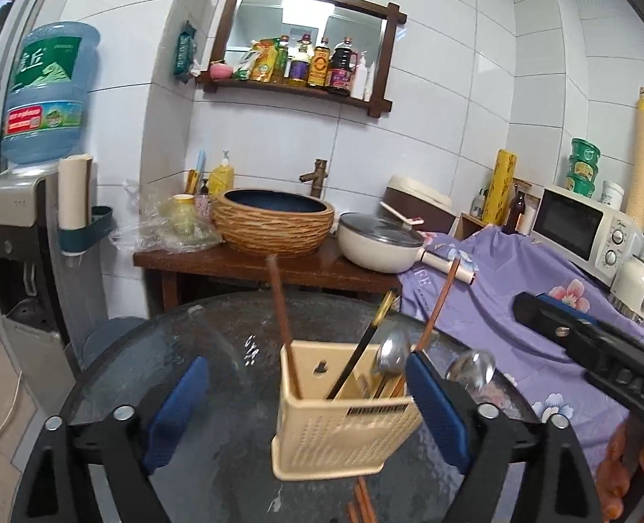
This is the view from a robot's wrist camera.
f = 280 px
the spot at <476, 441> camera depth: 2.4 inches.
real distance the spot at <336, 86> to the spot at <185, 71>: 20.5 inches.
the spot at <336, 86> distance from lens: 34.4 inches.
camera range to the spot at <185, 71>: 25.4 inches.
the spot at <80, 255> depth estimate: 20.2 inches.
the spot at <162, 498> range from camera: 6.9 inches.
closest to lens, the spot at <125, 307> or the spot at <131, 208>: The spot at <131, 208>.
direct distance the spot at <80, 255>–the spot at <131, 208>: 8.4 inches.
